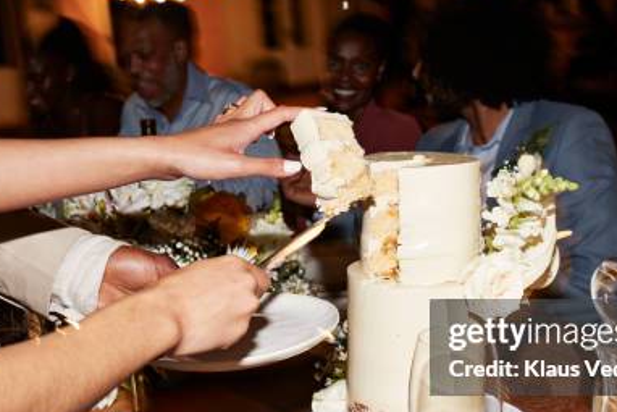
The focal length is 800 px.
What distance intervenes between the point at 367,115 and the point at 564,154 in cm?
158

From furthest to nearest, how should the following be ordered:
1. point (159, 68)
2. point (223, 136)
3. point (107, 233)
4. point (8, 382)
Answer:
point (159, 68) → point (107, 233) → point (223, 136) → point (8, 382)

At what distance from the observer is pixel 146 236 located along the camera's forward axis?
2.06m

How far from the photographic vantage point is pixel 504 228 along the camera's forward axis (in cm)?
129

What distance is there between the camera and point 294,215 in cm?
302

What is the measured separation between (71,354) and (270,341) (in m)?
0.60

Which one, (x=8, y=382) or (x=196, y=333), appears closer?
(x=8, y=382)

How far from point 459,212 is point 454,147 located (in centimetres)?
217

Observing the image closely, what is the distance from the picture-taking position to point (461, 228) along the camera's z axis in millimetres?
1220

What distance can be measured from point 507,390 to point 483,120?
1819 mm

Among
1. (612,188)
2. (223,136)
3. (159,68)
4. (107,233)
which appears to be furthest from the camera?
(159,68)

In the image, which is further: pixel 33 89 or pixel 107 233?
pixel 33 89

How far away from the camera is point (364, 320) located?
1.24 metres

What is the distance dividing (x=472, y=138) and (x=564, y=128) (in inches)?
20.4

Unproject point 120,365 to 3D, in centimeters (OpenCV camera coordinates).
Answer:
(-19, 17, 83)

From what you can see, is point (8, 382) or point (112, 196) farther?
point (112, 196)

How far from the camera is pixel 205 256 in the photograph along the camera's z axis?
1943 mm

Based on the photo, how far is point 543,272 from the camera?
4.25ft

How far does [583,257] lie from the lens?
8.77 ft

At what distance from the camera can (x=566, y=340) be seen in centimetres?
186

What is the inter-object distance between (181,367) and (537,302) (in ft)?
5.25

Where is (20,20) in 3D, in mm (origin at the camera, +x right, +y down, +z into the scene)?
(-3521, -2266, 10068)

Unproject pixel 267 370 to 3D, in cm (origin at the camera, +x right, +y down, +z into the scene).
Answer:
(-9, 37, 177)
